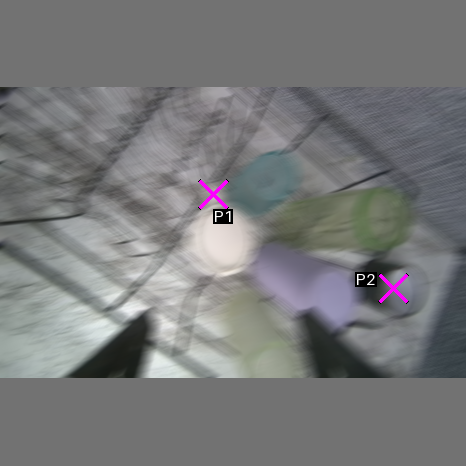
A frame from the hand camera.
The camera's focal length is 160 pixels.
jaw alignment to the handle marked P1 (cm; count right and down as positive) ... (-1.9, -3.1)
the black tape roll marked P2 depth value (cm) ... 31.3
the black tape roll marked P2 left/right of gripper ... right
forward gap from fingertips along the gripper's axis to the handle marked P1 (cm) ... 14.6
